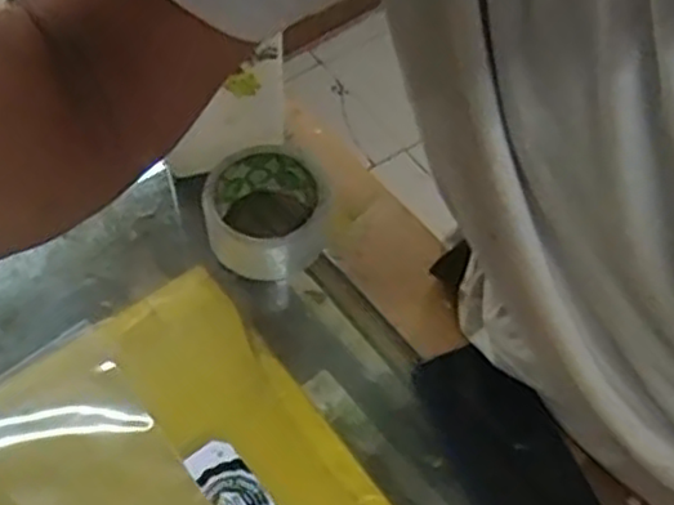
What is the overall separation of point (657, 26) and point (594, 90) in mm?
32

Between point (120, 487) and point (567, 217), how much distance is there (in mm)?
357

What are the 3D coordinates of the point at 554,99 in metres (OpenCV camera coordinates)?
(0.072, -0.051, 0.276)

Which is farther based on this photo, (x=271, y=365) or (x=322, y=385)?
(x=322, y=385)

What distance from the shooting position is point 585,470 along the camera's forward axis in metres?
0.53

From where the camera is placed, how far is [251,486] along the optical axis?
517 millimetres

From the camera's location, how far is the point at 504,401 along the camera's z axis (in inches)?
21.75

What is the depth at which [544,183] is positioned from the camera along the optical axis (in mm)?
306

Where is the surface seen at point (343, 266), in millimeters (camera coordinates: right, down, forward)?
(4, 10, 603)

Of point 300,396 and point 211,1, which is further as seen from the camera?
point 300,396

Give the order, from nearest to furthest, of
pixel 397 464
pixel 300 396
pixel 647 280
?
pixel 647 280 < pixel 300 396 < pixel 397 464

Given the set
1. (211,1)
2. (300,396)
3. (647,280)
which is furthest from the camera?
(300,396)

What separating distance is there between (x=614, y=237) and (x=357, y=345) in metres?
0.62

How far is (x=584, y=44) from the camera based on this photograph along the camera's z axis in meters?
0.26

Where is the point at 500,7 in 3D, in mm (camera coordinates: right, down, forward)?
(54, -81, 273)

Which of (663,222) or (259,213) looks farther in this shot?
(259,213)

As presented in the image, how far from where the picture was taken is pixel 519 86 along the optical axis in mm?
285

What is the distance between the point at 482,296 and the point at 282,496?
19.6 centimetres

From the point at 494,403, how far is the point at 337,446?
0.382ft

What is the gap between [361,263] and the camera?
0.61 m

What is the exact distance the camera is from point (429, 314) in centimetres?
59.1

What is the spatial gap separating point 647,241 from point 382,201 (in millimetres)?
363

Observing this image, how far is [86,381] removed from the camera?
540mm
